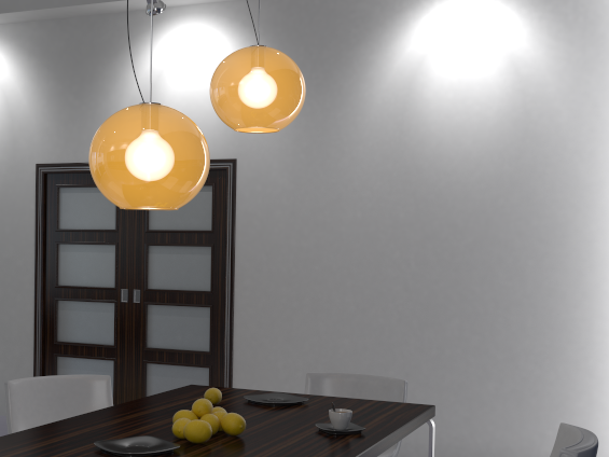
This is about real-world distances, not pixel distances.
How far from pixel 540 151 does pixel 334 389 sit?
7.85 feet

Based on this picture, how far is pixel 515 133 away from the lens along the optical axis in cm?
629

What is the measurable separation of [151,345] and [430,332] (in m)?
2.15

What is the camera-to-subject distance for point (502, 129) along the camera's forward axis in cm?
632

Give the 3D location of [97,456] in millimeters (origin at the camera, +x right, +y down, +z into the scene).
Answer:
(-618, 682, 2793)

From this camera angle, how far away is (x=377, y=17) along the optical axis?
6624 mm

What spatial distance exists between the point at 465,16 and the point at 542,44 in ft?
1.75

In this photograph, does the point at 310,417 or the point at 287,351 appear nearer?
the point at 310,417

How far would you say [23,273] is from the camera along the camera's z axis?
298 inches

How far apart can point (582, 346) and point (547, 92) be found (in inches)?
63.5

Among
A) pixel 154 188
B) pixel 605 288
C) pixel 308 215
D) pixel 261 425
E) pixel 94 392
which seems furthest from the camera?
pixel 308 215

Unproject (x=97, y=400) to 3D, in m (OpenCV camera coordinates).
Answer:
(-0.97, 0.80, 4.38)

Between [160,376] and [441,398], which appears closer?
[441,398]

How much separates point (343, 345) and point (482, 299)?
1.00 metres

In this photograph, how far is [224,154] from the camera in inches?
275

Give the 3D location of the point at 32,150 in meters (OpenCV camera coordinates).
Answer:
(-2.18, -0.63, 7.57)

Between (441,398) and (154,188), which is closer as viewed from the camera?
(154,188)

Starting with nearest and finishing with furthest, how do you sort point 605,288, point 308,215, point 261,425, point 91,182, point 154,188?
1. point 154,188
2. point 261,425
3. point 605,288
4. point 308,215
5. point 91,182

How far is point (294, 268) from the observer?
6779mm

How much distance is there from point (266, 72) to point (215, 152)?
11.9 feet

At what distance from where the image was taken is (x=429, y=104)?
255 inches

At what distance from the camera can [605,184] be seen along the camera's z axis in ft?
20.0

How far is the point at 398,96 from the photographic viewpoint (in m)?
6.56
